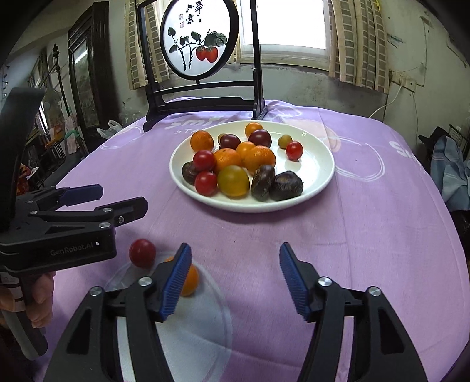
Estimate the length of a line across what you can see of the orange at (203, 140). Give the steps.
Actual size ~ 4.0 cm
Opposite edges: (190, 141), (213, 140)
Size in pixels = sqrt((213 - 190)**2 + (141 - 140)**2) = 23 px
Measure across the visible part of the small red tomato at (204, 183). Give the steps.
Actual size ~ 2.8 cm
Opposite edges: (194, 183), (216, 183)
Size in pixels = 216 - 194 = 22 px
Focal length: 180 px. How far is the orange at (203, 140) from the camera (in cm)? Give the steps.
Depth = focal length * actual size / size in pixels = 180 * 4.0 / 23 = 31.3 cm
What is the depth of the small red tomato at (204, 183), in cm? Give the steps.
Depth = focal length * actual size / size in pixels = 180 * 2.8 / 22 = 22.9 cm
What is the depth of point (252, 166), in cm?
24.2
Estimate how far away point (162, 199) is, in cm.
24.9
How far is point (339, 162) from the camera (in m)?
0.275
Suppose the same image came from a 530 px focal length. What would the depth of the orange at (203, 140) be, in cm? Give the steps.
Depth = focal length * actual size / size in pixels = 530 * 4.0 / 23 = 92.2 cm
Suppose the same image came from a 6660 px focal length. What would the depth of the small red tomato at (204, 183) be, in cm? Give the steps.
Depth = focal length * actual size / size in pixels = 6660 * 2.8 / 22 = 847.6 cm
